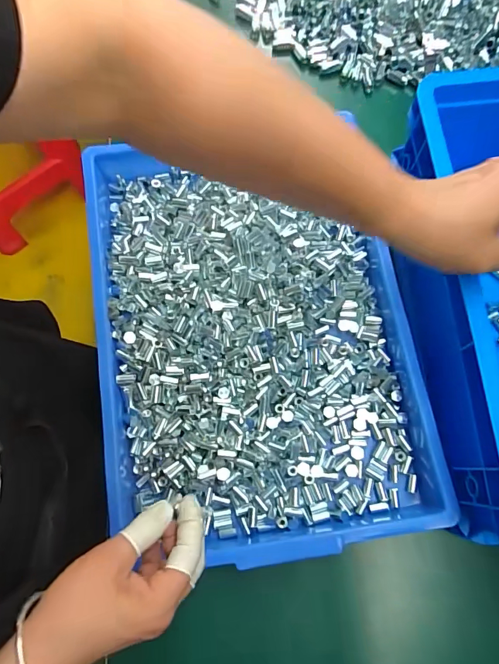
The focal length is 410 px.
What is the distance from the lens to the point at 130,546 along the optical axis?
10.01 inches

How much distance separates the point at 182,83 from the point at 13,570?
1.171 feet

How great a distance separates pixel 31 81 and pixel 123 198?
27.9 centimetres

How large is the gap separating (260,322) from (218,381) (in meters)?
0.069

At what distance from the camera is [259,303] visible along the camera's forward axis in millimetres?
399

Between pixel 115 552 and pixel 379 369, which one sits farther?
pixel 379 369

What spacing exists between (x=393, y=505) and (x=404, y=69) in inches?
19.95

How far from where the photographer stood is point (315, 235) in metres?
0.430

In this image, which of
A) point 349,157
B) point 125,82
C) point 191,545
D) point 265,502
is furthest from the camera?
point 265,502

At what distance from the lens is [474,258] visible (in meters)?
0.260

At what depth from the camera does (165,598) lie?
0.777 feet

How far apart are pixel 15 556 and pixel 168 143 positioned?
1.067 feet

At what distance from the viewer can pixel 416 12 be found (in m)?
0.522

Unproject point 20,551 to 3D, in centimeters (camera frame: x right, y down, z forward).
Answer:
(-18.3, 17.7, 31.0)

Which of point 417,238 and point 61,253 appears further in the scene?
point 61,253

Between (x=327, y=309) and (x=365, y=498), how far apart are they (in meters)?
0.185

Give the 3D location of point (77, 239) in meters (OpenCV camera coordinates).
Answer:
(-0.560, -0.289, 1.355)

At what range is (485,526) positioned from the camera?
31.1cm

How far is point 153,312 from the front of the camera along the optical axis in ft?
1.324

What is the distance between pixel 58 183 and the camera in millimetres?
1303

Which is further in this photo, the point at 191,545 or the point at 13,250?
the point at 13,250

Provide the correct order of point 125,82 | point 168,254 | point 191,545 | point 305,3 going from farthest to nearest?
1. point 305,3
2. point 168,254
3. point 191,545
4. point 125,82

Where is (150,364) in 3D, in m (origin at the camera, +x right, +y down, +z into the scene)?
(-0.092, 0.033, 0.380)
